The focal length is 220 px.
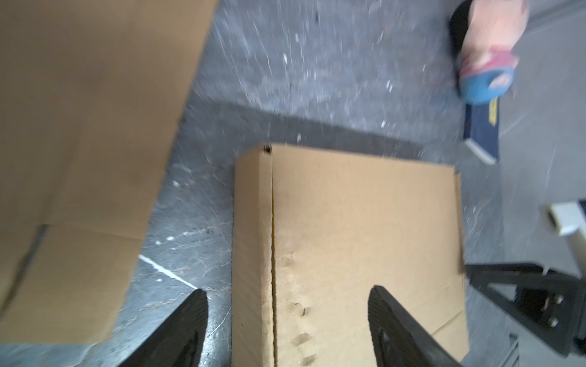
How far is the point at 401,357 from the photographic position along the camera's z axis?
78 mm

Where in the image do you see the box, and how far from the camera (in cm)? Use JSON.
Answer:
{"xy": [349, 245], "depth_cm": 17.1}

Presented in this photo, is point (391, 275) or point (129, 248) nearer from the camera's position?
point (129, 248)

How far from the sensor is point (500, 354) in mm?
505

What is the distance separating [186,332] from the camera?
85 mm

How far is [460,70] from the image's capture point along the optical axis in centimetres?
41.0

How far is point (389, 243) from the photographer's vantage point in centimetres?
20.1

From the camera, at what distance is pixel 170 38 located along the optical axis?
0.15 meters

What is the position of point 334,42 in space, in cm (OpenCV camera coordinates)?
(4.5, -14.4, 23.8)

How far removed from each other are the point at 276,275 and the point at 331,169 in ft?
0.26

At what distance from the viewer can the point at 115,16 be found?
131 mm

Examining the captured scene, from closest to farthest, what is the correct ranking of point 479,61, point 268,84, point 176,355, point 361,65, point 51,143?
point 176,355 < point 51,143 < point 268,84 < point 361,65 < point 479,61

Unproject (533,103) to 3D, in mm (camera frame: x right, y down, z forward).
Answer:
(593, -183, 549)

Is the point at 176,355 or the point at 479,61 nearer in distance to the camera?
the point at 176,355

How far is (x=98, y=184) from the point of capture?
0.12 meters

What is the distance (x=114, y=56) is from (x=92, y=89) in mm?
24

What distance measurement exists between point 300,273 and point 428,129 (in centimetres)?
32.7

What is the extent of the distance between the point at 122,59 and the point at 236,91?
0.241 ft
